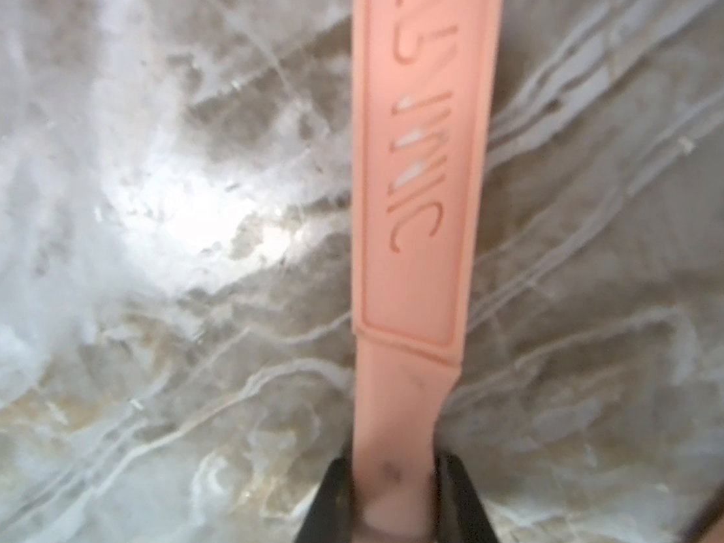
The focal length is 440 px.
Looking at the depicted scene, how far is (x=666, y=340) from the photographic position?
0.252 feet

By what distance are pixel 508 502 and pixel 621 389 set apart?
3.6 cm

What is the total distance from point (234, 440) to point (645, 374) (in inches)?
3.35

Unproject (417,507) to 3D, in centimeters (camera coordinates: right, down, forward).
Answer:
(1.1, 4.1, 8.5)

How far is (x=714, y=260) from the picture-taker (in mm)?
69

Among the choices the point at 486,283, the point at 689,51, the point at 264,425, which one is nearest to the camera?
the point at 689,51

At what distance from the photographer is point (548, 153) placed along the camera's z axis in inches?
2.57

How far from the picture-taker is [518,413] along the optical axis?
0.088 m

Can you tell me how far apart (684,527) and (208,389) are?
0.351 feet

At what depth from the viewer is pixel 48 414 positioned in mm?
105

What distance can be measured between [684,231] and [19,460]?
0.483 feet

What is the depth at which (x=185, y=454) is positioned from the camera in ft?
0.346

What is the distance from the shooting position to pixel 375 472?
0.272 ft

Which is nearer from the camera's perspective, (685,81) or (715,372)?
(685,81)

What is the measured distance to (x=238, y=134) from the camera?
0.234 ft

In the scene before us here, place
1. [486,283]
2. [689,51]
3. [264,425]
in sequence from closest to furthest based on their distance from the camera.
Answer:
1. [689,51]
2. [486,283]
3. [264,425]

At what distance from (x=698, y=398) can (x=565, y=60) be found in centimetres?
6.6

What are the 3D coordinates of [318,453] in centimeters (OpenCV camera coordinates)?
(-0.9, 3.6, 10.0)

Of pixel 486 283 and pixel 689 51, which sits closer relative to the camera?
pixel 689 51

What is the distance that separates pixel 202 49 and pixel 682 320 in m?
0.091

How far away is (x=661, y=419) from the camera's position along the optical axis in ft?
0.278

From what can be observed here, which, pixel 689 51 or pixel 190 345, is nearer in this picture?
pixel 689 51

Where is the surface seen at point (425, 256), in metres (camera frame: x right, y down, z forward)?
(0.010, -0.002, 0.067)
